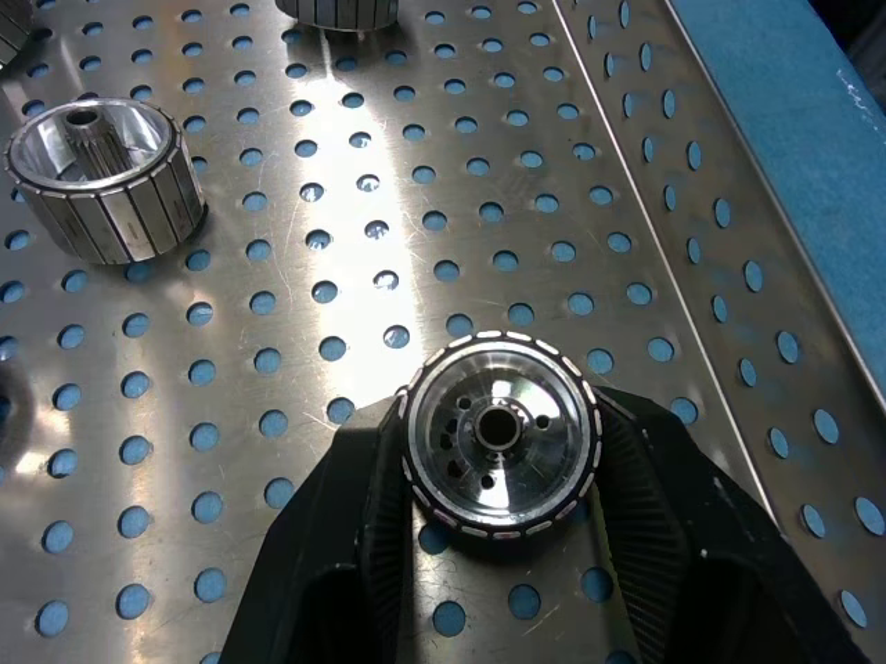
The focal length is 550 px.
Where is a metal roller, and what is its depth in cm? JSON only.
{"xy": [103, 169], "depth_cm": 11.8}
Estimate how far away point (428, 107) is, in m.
0.148
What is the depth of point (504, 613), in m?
0.100
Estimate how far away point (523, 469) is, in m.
0.098
